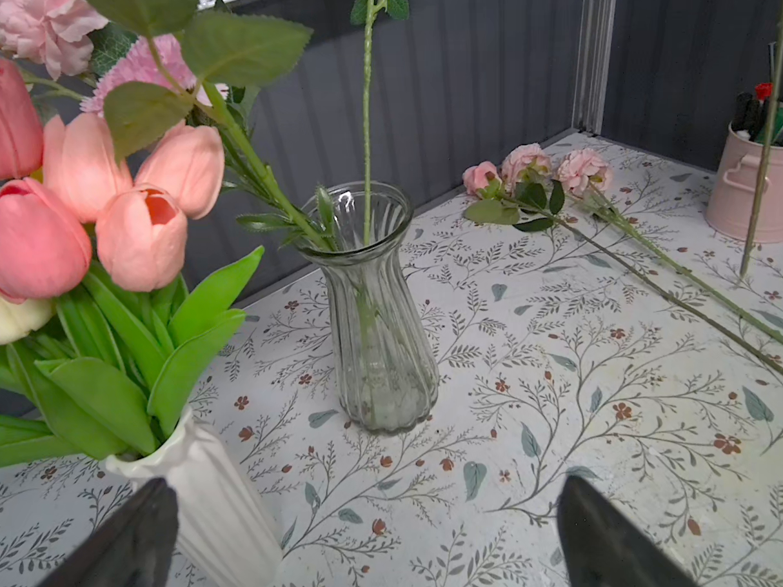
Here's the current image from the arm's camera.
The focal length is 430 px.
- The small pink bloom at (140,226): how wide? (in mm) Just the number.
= 36
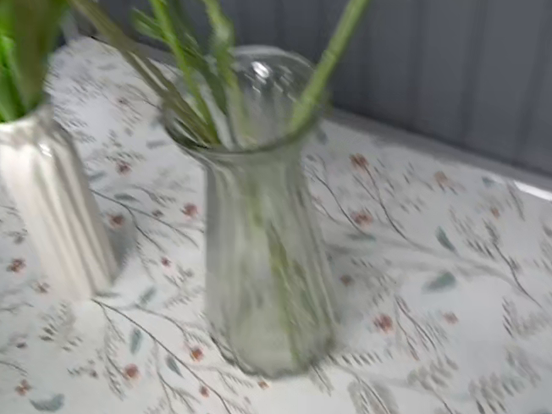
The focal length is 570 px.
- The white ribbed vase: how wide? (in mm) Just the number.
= 53
